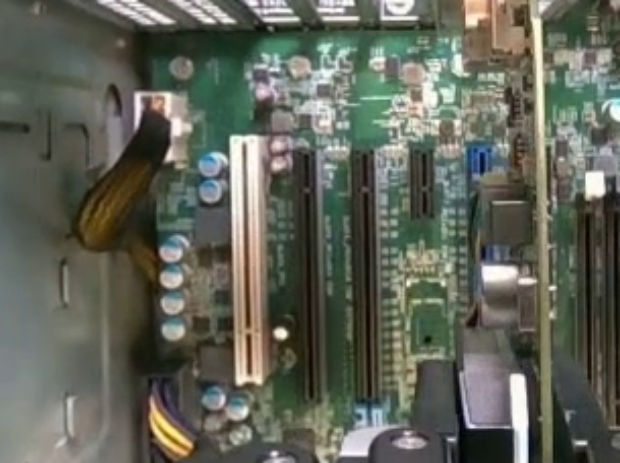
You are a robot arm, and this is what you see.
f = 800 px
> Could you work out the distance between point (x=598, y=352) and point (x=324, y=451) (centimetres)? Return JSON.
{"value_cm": 10.5}
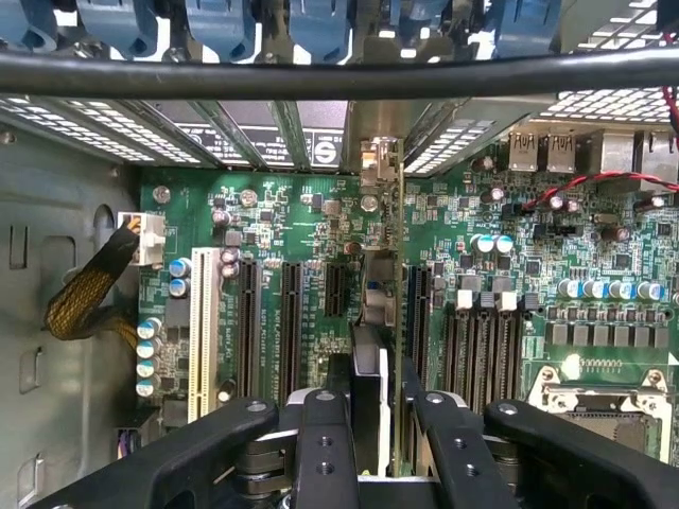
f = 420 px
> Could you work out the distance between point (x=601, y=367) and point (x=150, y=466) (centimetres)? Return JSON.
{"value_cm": 21.3}
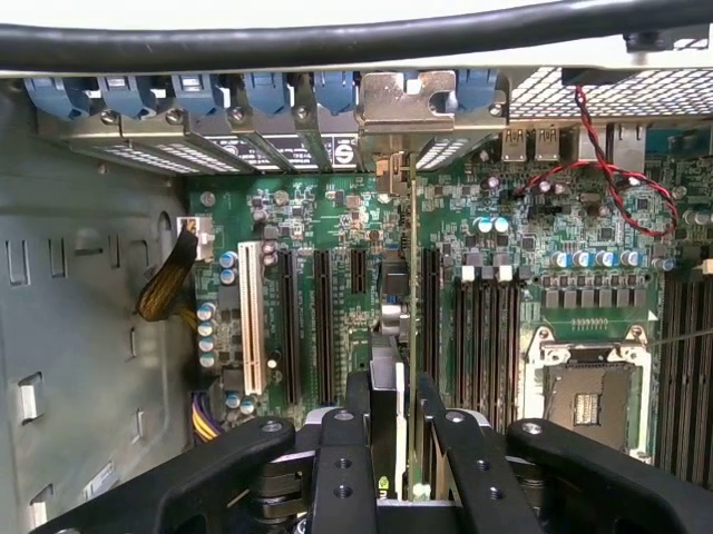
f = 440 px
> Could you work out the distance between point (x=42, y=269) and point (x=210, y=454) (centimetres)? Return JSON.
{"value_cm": 9.5}
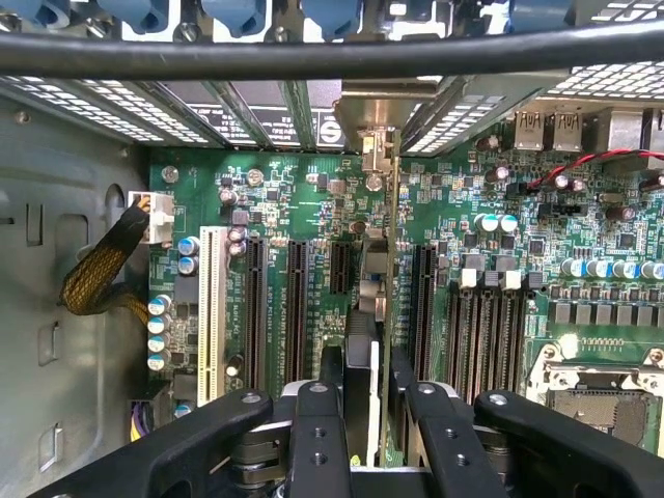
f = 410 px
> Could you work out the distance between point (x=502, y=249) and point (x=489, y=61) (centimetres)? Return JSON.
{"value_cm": 14.6}
